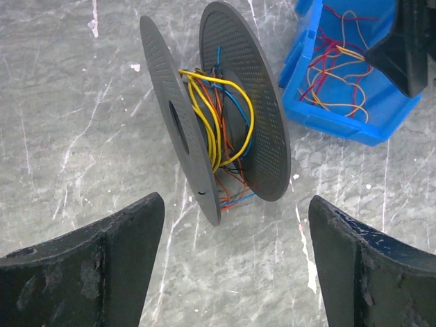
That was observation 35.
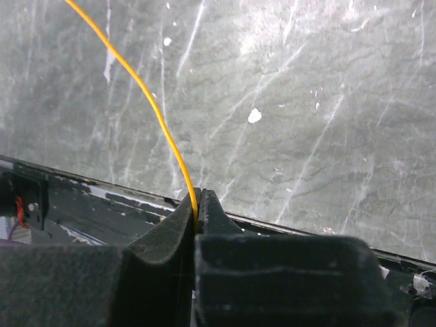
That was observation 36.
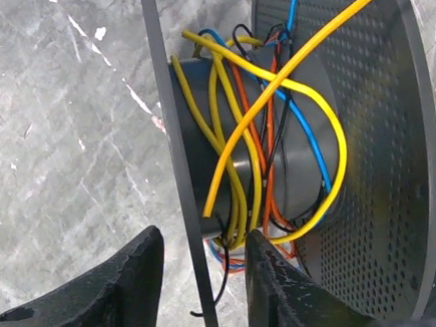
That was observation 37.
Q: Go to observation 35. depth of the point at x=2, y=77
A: 386 millimeters
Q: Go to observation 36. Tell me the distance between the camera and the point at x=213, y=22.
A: 219 millimeters
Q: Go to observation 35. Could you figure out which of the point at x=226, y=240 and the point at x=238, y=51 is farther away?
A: the point at x=226, y=240
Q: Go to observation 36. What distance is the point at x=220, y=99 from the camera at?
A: 220 millimeters
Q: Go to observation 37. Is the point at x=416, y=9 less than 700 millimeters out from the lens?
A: yes
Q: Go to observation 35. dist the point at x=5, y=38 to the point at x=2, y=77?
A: 54 millimeters
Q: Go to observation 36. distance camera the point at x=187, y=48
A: 235 millimeters
